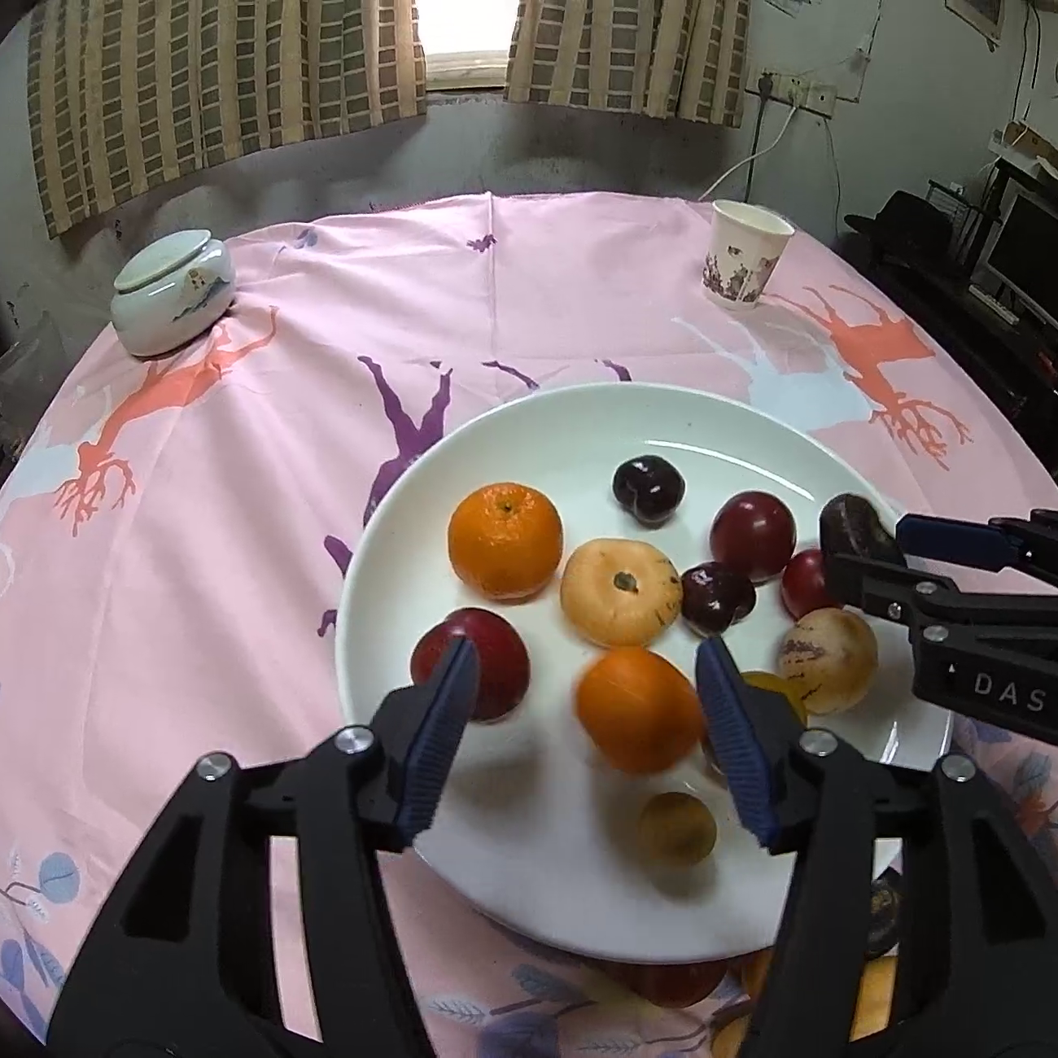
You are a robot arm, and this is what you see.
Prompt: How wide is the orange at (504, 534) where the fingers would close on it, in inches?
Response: Around 1.7 in.

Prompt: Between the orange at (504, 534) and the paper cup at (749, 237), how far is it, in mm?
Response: Around 316 mm.

